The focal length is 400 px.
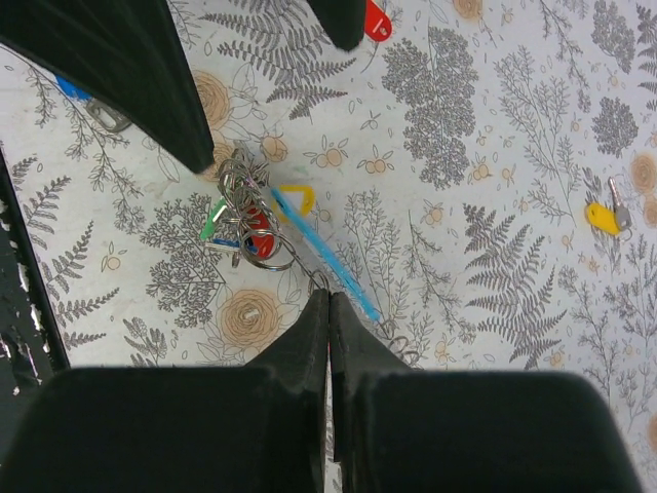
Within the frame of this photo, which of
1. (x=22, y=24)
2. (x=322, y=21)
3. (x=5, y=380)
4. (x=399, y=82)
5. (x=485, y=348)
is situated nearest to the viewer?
(x=22, y=24)

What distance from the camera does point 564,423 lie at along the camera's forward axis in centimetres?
3.1

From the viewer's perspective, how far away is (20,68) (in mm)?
227

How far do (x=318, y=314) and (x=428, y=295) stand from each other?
21.5 cm

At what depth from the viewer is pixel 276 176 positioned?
27.5cm

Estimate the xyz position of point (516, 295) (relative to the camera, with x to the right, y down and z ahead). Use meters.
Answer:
(0.158, 0.038, 0.343)

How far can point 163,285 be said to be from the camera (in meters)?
0.251

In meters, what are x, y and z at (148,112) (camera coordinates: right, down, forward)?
(-0.052, -0.039, 0.112)

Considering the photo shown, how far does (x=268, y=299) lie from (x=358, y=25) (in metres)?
0.174

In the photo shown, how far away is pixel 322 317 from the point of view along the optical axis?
114mm

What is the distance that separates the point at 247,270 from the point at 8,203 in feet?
0.458

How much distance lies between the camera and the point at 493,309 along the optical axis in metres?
0.335

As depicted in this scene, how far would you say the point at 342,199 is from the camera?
0.291m

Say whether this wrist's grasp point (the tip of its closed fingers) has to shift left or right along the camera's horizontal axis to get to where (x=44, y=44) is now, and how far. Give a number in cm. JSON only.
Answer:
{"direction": "left", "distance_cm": 7.3}

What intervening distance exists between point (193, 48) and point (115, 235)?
130 millimetres

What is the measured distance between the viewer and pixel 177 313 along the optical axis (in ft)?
0.831

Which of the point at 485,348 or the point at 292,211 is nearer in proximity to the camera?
the point at 292,211

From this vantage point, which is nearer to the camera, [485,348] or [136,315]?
[136,315]

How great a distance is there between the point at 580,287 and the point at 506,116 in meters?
0.171

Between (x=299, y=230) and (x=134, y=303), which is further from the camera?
(x=299, y=230)

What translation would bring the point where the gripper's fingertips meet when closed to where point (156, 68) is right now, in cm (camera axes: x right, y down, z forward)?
(-4.3, -6.4, -5.1)

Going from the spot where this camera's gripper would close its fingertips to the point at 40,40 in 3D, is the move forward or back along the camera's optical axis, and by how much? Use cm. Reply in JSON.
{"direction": "back", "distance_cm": 4.8}

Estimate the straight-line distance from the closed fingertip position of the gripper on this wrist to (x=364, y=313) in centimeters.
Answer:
15.1

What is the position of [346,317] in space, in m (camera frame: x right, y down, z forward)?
(0.004, 0.019, 0.113)

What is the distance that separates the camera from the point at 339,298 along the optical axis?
0.134m

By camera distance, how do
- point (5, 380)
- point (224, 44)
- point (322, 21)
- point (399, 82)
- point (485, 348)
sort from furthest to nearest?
point (485, 348), point (399, 82), point (224, 44), point (5, 380), point (322, 21)

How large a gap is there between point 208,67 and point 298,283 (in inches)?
6.11
